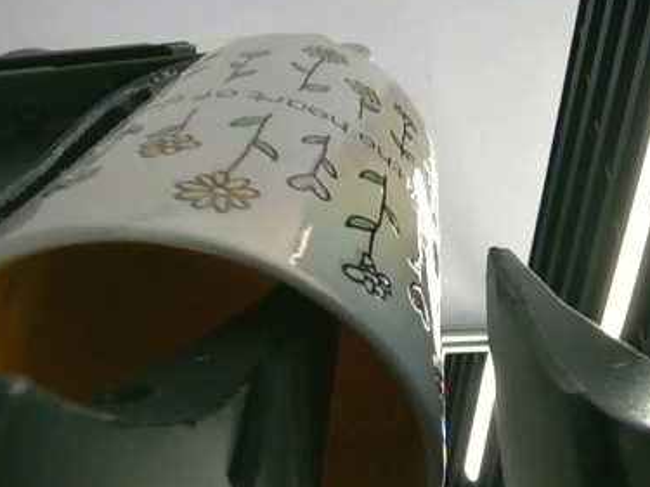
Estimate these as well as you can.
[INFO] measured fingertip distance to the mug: 1.7 in
